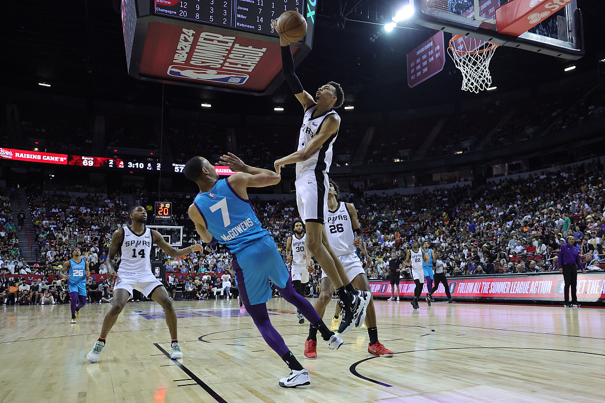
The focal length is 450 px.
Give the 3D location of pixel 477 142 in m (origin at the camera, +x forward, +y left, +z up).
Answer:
(30.83, -12.10, 4.08)

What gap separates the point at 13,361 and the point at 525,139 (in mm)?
28201

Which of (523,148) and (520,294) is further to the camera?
(523,148)

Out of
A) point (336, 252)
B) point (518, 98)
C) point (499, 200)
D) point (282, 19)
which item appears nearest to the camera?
point (282, 19)

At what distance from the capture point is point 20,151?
27.8m

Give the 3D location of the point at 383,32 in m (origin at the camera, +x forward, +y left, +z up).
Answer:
(22.20, -4.01, 8.44)

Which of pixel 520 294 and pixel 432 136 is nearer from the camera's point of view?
pixel 520 294

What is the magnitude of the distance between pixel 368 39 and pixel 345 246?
20.6 m

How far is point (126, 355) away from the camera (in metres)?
5.70

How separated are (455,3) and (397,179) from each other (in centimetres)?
2736

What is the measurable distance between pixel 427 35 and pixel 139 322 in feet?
62.2

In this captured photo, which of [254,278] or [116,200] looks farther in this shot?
[116,200]

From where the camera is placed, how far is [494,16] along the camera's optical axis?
319 inches

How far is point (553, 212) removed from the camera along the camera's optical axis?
19422mm

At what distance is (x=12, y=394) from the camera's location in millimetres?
3703

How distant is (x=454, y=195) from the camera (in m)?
30.3

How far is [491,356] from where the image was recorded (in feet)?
16.2

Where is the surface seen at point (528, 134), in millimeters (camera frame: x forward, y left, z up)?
(27562, -13960, 4161)

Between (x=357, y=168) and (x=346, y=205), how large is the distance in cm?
2715

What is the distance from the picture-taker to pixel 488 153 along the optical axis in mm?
28422

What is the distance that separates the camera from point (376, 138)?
116 feet

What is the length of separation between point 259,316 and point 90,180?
33.3 metres

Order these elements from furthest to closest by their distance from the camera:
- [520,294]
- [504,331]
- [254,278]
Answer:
[520,294] > [504,331] > [254,278]
